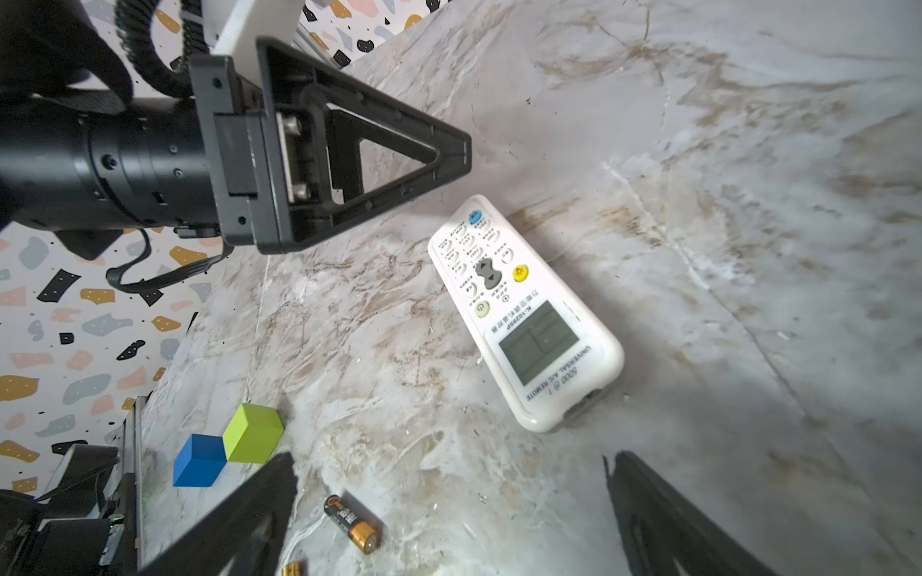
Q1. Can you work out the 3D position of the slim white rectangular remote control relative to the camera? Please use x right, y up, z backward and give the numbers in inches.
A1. (1.6, -1.0, -5.3)

